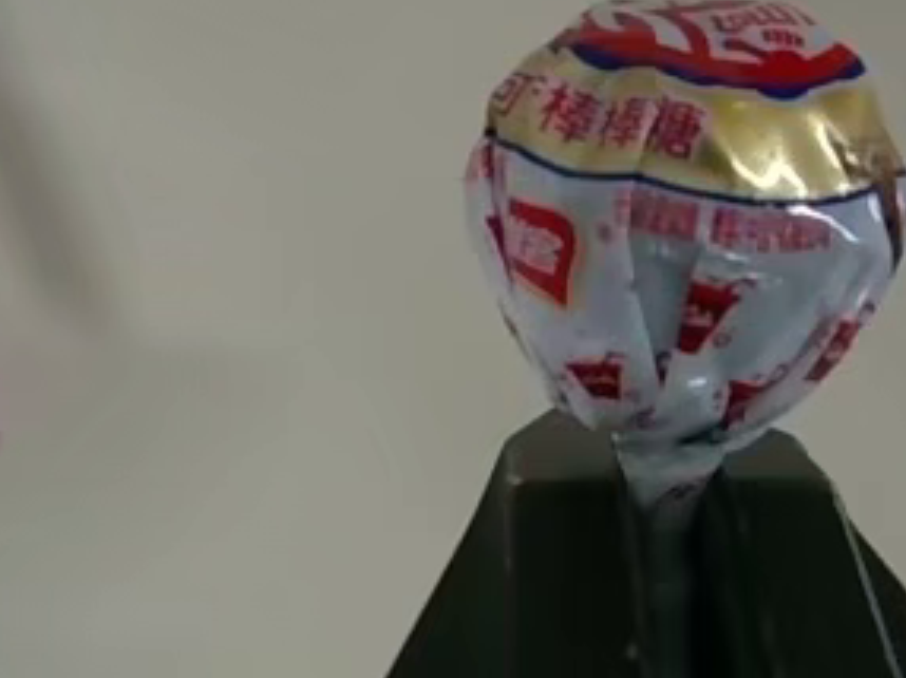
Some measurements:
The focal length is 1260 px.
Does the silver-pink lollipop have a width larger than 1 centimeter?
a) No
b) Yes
b) Yes
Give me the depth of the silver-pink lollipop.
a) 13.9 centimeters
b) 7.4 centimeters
b) 7.4 centimeters
